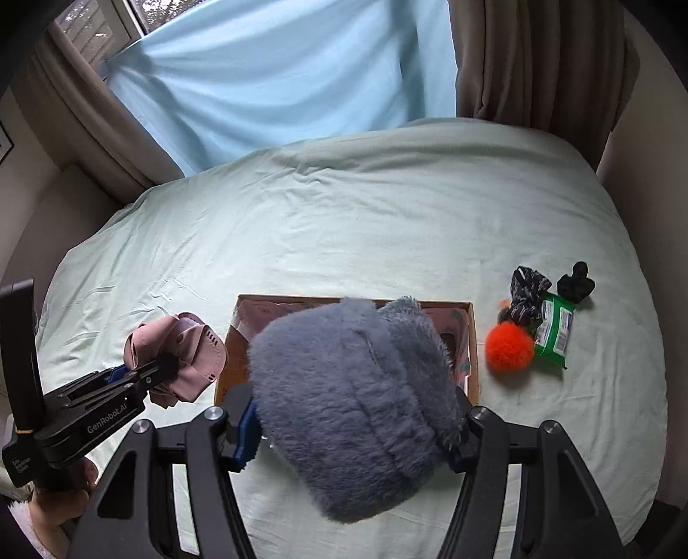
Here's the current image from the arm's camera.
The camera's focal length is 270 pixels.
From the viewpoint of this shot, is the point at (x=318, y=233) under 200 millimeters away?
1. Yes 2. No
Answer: 2
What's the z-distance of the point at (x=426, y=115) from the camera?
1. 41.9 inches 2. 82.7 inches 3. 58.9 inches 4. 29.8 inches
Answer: 4
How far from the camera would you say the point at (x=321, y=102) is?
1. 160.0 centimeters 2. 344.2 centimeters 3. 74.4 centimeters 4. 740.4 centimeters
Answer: 3
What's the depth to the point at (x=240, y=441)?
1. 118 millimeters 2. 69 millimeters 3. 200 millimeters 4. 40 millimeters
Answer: 2
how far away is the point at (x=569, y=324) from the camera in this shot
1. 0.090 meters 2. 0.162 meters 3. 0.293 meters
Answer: 3
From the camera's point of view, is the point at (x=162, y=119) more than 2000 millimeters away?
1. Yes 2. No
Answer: 2
